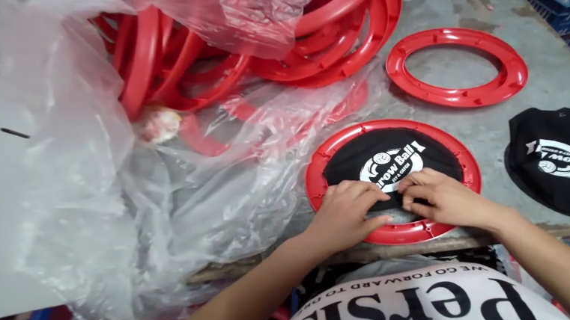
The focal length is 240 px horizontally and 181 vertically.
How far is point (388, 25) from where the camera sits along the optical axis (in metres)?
0.385

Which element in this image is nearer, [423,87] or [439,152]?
[439,152]

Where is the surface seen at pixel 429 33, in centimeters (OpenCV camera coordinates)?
(33.4, -40.9, 49.0)

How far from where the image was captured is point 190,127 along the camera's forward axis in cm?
55.6

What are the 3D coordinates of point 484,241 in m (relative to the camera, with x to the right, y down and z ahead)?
(0.293, 0.166, 0.278)

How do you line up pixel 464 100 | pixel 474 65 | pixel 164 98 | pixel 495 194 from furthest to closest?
pixel 164 98 → pixel 474 65 → pixel 464 100 → pixel 495 194

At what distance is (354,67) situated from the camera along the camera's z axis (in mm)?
420

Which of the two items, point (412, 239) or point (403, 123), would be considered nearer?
point (412, 239)

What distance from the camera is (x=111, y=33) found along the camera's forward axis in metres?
0.686

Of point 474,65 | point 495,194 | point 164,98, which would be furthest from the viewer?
point 164,98

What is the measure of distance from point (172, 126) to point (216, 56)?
265mm

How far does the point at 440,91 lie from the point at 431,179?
0.298m

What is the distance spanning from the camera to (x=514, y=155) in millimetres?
309

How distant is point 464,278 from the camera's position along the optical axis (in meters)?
0.173

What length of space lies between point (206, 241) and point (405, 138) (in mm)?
376

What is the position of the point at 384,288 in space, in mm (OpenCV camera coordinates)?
(87, 155, 196)

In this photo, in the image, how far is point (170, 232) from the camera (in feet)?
1.398

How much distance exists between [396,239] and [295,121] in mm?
306

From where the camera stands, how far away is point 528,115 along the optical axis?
32.4 cm

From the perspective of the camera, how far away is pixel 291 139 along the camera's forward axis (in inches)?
17.10

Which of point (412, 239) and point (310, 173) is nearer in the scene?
point (412, 239)

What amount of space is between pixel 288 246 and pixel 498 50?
667mm

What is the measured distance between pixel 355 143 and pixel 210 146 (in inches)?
10.71
